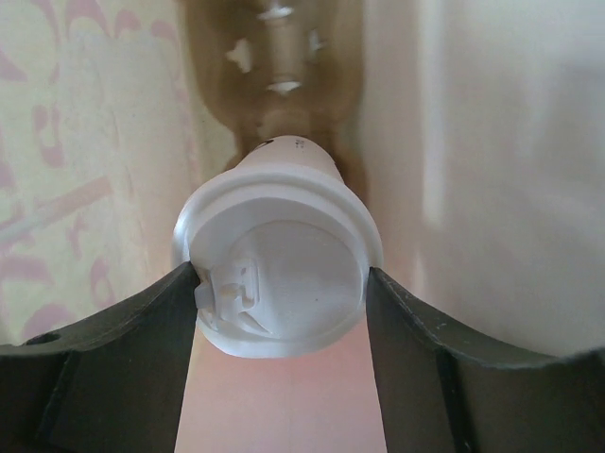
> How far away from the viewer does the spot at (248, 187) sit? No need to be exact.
approximately 0.13 m
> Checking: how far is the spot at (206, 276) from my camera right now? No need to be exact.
approximately 0.14 m
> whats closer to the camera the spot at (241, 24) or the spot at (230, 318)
the spot at (230, 318)
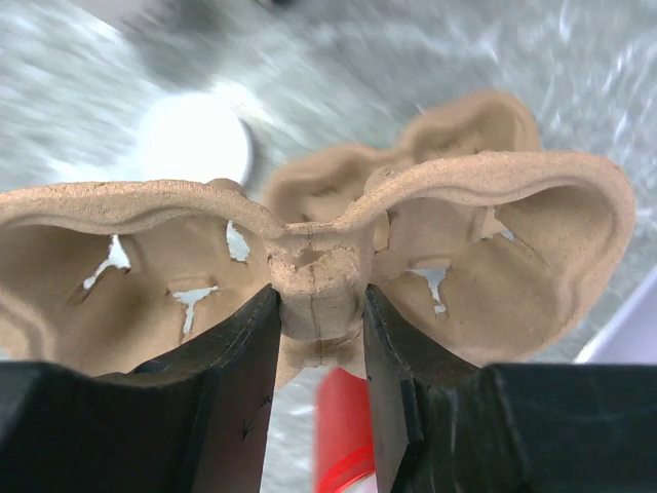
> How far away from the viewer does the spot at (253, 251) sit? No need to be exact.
approximately 0.14 m
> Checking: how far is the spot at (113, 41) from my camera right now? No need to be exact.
approximately 0.34 m
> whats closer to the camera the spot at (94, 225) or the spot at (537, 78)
the spot at (94, 225)
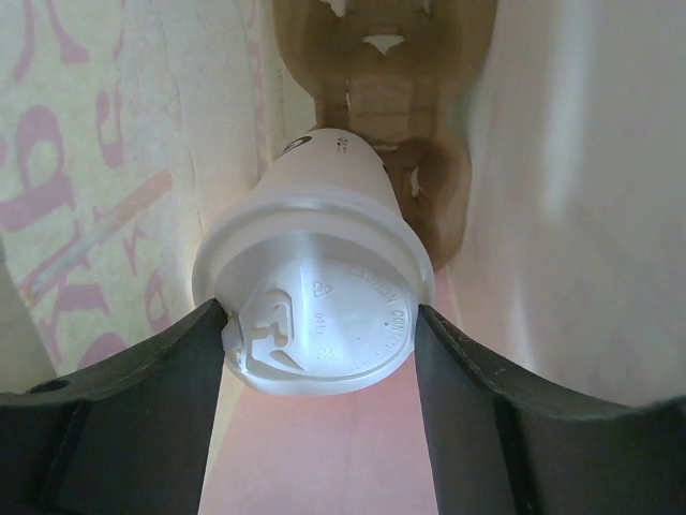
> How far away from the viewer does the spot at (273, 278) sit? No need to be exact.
approximately 0.14 m
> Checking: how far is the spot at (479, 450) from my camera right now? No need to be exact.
approximately 0.08 m
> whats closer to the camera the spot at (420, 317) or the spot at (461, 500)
the spot at (461, 500)
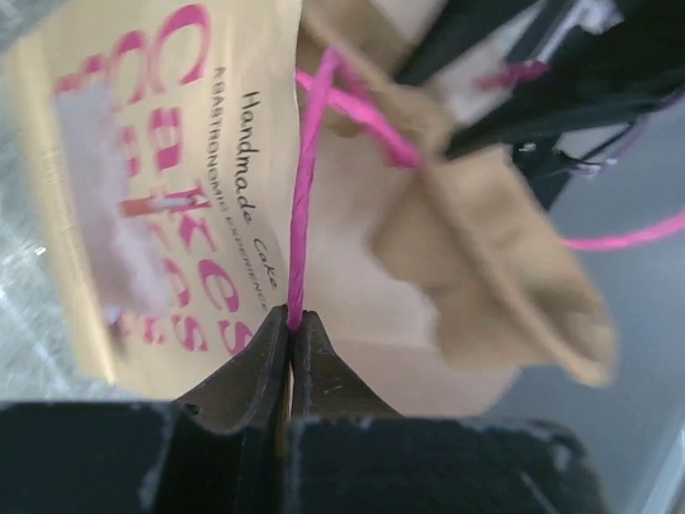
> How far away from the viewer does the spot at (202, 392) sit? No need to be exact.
approximately 0.08 m
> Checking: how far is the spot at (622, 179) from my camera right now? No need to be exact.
approximately 0.65 m
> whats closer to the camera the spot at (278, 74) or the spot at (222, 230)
the spot at (278, 74)
